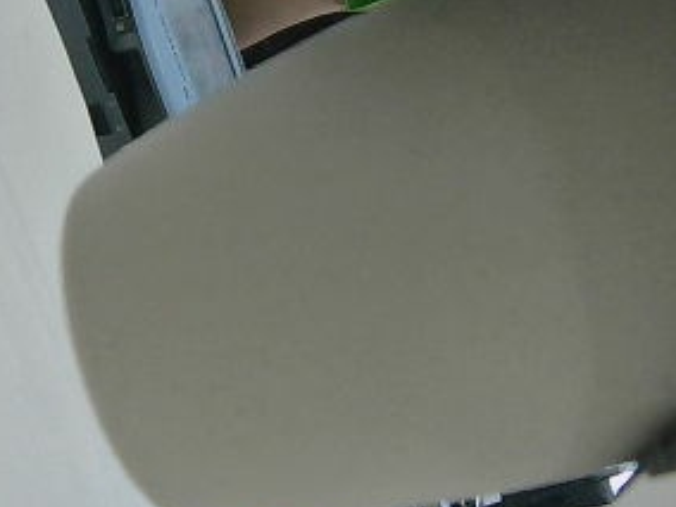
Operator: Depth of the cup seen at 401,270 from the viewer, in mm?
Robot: 108
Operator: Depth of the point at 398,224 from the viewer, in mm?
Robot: 107
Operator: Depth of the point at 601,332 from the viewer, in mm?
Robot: 102
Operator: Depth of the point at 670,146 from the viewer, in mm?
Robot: 97
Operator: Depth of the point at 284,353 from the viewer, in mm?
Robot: 115
